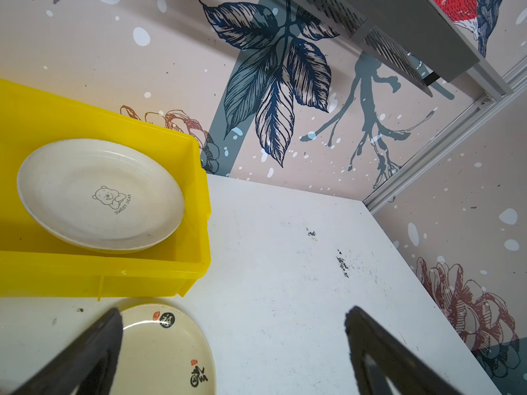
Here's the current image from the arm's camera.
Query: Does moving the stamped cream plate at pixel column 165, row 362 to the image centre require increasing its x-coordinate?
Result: yes
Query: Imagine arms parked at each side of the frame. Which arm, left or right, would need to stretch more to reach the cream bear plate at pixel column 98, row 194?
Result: right
